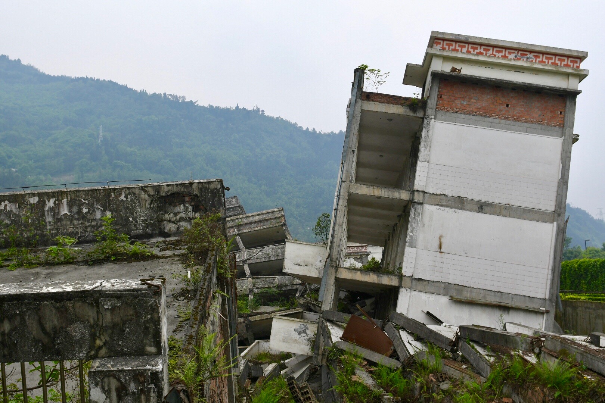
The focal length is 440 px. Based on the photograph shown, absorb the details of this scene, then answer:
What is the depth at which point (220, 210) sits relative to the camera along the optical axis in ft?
32.0

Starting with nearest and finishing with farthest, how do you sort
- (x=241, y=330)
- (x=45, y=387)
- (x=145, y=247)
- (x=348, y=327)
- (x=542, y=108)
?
(x=45, y=387) → (x=145, y=247) → (x=348, y=327) → (x=542, y=108) → (x=241, y=330)

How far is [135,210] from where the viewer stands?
936cm

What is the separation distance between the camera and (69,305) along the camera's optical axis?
2.99 m

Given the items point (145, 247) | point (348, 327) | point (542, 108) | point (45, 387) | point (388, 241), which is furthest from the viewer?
point (388, 241)

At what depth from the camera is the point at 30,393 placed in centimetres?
374

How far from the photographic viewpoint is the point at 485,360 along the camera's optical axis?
7.61 meters

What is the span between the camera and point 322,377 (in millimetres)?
11586

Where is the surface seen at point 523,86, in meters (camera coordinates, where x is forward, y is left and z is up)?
(13.75, -6.85, 3.57)

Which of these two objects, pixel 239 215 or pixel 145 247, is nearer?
pixel 145 247

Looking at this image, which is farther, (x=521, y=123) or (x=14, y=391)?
(x=521, y=123)

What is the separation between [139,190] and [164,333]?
6645 mm

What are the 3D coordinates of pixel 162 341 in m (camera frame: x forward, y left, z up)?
(3.15, 0.99, -1.00)

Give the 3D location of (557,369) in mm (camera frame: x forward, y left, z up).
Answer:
(6160, -3548, -2339)

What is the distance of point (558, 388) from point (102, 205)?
868cm

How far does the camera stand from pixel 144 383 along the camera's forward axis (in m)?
3.04

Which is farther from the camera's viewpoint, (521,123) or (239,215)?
(239,215)

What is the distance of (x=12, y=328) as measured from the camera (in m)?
2.94

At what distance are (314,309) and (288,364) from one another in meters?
5.91

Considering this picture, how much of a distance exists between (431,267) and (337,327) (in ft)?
12.2

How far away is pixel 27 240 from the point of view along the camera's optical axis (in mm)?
8984

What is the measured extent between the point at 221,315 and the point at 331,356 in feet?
16.1

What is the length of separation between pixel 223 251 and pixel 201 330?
3640mm
